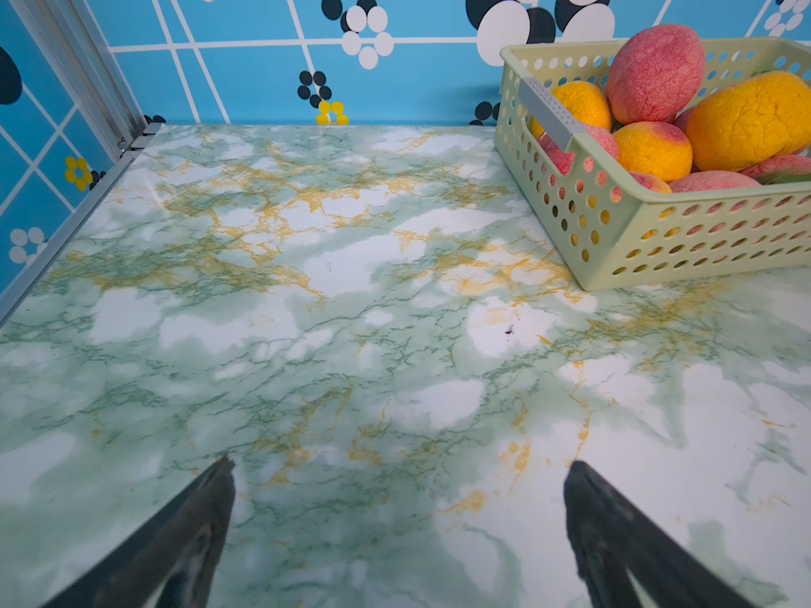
| measured fingertip distance to the pale green perforated basket located at (733, 231) (cm) | 25 |
